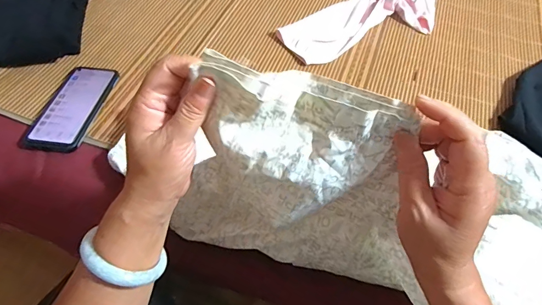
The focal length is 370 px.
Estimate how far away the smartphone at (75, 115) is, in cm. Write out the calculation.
Edges: (103, 69), (44, 151)
Actual size parallel to the image plane ≈ 15.8 cm
Apparent size = √((103 − 44)² + (151 − 69)²) = 101 px
Distance = focal length × actual size / apparent size = 370 × 15.8 / 101 = 57.9 cm
